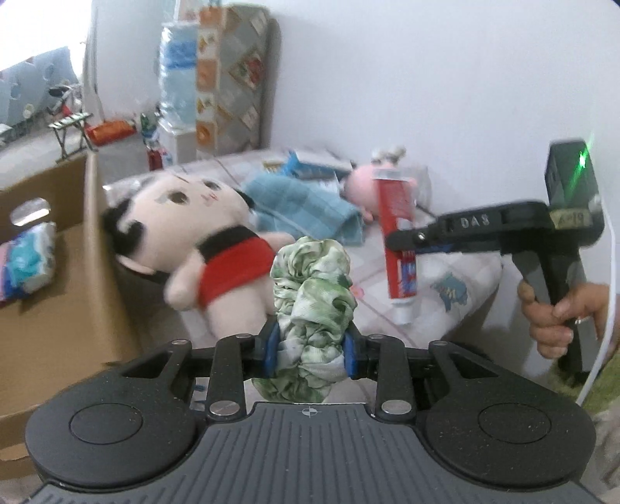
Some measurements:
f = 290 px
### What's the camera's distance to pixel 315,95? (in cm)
64.4 cm

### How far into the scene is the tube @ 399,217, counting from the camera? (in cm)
24.6 cm

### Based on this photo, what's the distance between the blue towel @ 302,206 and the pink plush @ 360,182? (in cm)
10.5 cm

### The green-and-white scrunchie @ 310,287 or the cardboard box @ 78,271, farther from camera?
the cardboard box

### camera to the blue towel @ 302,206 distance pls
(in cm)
37.8 cm

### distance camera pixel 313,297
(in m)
0.124 m

